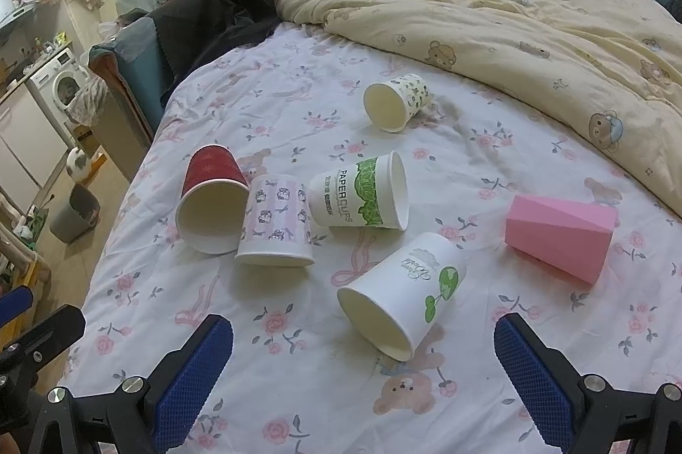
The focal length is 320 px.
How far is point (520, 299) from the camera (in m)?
0.25
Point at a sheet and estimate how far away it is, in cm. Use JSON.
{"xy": [287, 451], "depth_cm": 19.2}
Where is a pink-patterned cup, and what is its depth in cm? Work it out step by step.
Pixel: (276, 235)
Edge pixels: (244, 219), (310, 221)
Size in pixels = sqrt((310 - 244)^2 + (221 - 219)^2) = 66 px
Real size: about 5.6 cm
Depth = focal length * real size / size in pixels = 320 * 5.6 / 66 = 27.2 cm
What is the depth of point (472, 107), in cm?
40.4
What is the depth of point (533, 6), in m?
0.57
